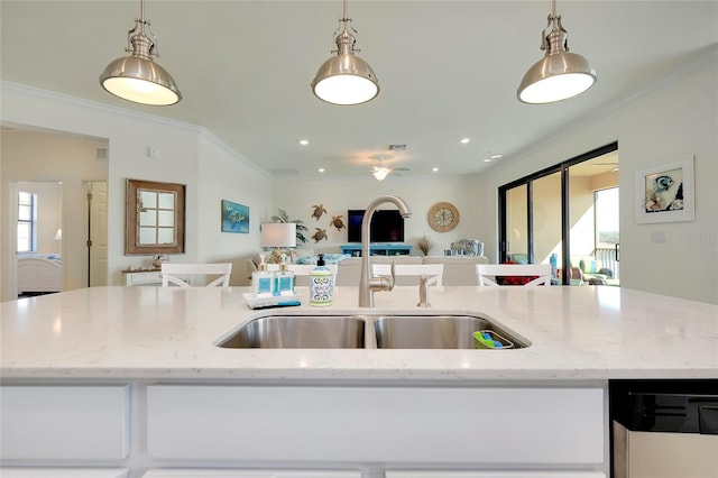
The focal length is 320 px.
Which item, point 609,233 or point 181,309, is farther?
point 609,233

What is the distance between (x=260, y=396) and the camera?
62 cm

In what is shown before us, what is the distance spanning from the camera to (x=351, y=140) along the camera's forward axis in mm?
4695

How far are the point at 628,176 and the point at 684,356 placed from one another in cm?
352

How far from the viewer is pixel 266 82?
115 inches

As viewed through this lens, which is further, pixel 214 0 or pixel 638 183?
pixel 638 183

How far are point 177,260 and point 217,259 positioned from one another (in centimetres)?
74

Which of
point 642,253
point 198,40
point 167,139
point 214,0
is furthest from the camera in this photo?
point 167,139

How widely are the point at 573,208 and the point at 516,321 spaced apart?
435 centimetres

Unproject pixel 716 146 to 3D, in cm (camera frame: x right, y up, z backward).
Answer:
(281, 73, -248)

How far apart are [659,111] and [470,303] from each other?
10.8 feet

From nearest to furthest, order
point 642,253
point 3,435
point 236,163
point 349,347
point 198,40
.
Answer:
1. point 3,435
2. point 349,347
3. point 198,40
4. point 642,253
5. point 236,163

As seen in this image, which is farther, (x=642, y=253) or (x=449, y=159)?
(x=449, y=159)

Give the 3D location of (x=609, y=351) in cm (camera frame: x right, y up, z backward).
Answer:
(55, -25, -69)

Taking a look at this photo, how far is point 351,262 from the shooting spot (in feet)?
12.1

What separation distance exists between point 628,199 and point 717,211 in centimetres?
85

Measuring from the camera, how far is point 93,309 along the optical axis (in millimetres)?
1138

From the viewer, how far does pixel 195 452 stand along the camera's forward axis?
62 cm

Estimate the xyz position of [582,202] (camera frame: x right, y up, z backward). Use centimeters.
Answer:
(312, 51, -439)

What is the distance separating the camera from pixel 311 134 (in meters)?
4.37

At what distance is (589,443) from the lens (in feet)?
2.01

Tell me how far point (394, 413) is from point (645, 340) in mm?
649

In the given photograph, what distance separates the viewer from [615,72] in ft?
9.05
